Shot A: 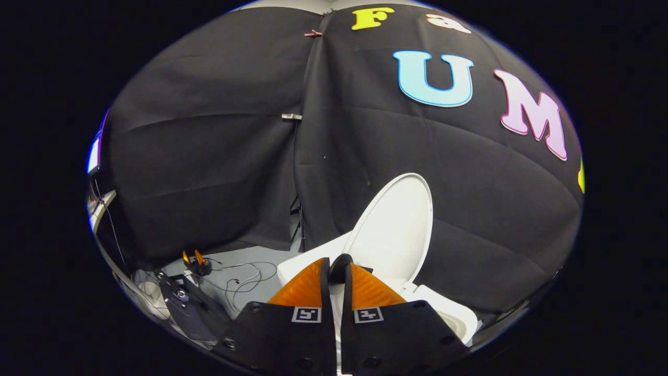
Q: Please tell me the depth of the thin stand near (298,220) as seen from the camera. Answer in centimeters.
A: 116.5 cm
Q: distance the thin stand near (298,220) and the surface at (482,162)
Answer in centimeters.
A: 112.2 cm
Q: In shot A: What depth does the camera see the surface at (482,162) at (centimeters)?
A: 40.3 cm
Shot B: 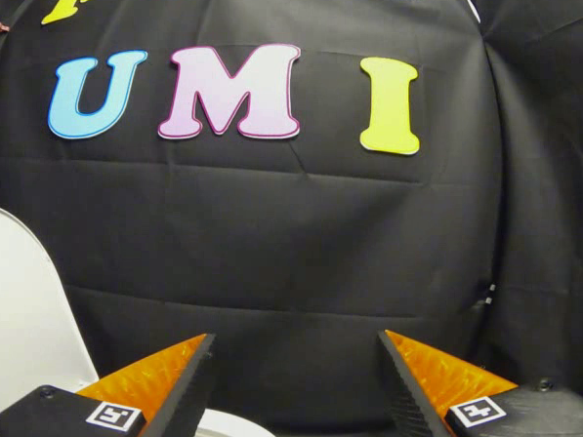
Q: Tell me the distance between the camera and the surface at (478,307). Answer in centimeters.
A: 72.9 cm
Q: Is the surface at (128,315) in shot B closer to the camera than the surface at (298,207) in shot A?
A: yes
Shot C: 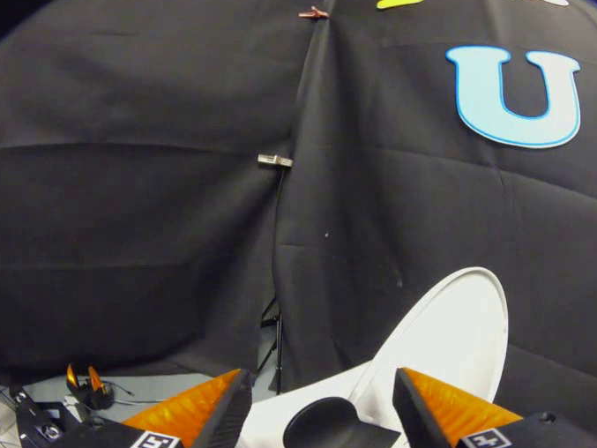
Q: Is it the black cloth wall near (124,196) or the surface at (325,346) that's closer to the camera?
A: the black cloth wall near (124,196)
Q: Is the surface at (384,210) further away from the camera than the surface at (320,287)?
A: no
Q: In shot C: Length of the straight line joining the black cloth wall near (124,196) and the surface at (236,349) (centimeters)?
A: 76.5 cm
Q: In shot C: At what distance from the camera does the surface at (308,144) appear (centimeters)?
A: 91.1 cm
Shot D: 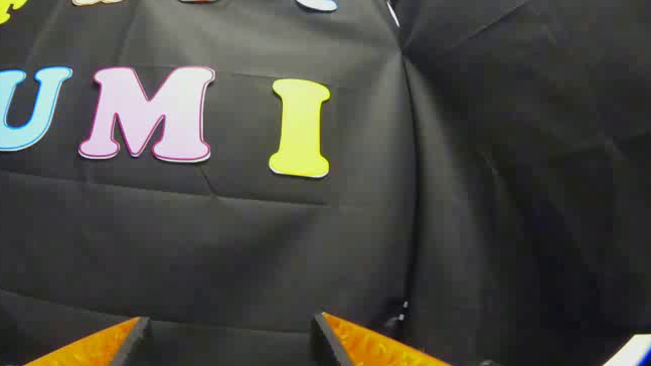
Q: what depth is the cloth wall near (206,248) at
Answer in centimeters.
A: 70.0 cm
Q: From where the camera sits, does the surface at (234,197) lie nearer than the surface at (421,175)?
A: yes
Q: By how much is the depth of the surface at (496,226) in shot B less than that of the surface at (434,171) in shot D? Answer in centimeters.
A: 13.1 cm
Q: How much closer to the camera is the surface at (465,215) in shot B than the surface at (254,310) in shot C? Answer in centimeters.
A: 29.3 cm
